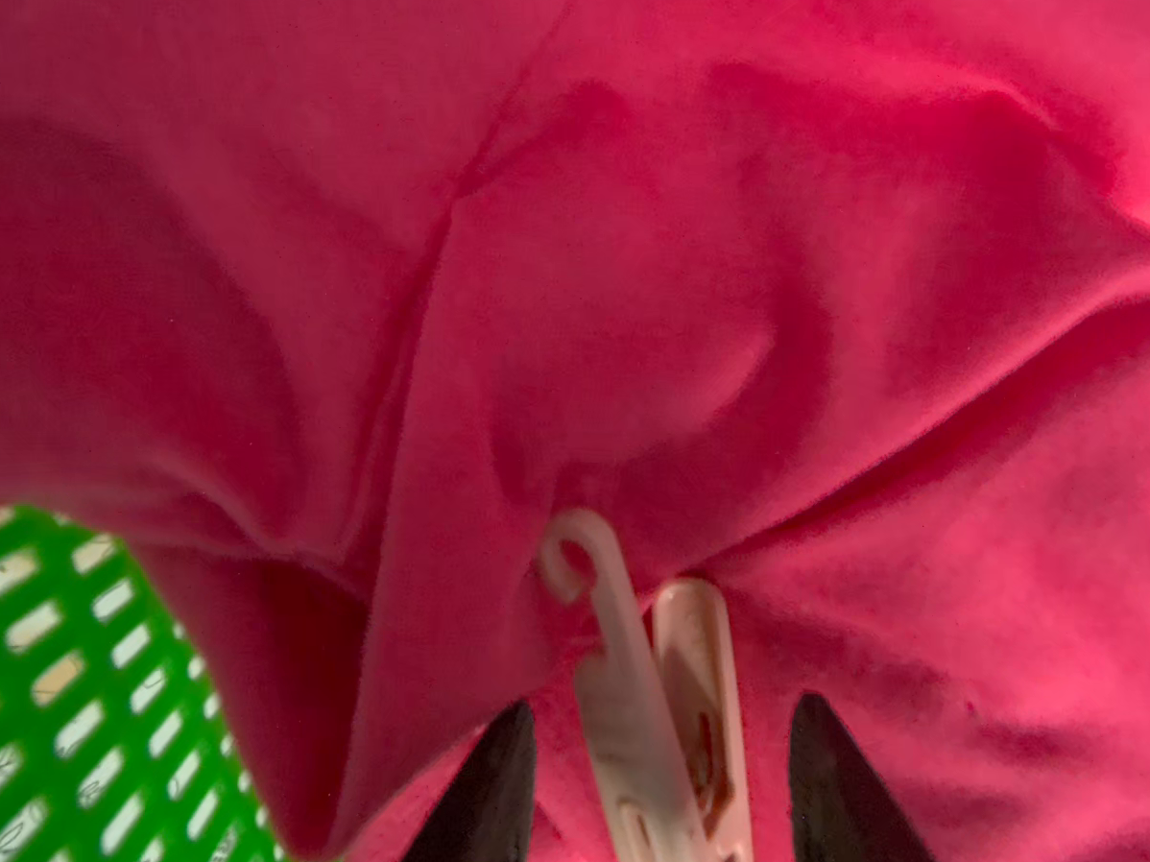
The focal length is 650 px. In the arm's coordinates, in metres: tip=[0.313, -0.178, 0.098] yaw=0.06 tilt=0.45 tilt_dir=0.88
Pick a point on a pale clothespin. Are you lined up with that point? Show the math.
Pale clothespin: pixel (668, 784)
Going straight down, the gripper lands at: (654, 724)
Offset right in the image ≈ -0.001 m
Offset up in the image ≈ -0.003 m
Image right, in the arm's axes = (cos(yaw), sin(yaw)) = (cos(0.06), sin(0.06)) = (0.998, 0.060)
Image up, in the arm's axes = (-sin(yaw), cos(yaw)) = (-0.060, 0.998)
Move = offset right · image right + offset up · image up = -0.001 · (0.998, 0.060) + (-0.003) · (-0.060, 0.998) = (-0.001, -0.003) m
Target = tip + move = (0.313, -0.178) + (-0.001, -0.003) = (0.312, -0.181) m
Distance to move = √((-0.001)² + (-0.003)²) = 0.003 m
Lined up (within 0.02 m)? 0.003 < 0.02, so yes
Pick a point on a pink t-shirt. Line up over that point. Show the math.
Pink t-shirt: pixel (820, 183)
Going straight down, the gripper lands at: (654, 724)
Offset right in the image ≈ 0.018 m
Offset up in the image ≈ 0.072 m
Image right, in the arm's axes = (cos(yaw), sin(yaw)) = (cos(0.06), sin(0.06)) = (0.998, 0.060)
Image up, in the arm's axes = (-sin(yaw), cos(yaw)) = (-0.060, 0.998)
Move = offset right · image right + offset up · image up = 0.018 · (0.998, 0.060) + 0.072 · (-0.060, 0.998) = (0.014, 0.073) m
Target = tip + move = (0.313, -0.178) + (0.014, 0.073) = (0.327, -0.105) m
Distance to move = √(0.014² + 0.073²) = 0.074 m
Lined up already (within 0.02 m)? 0.074 ≥ 0.02, so no
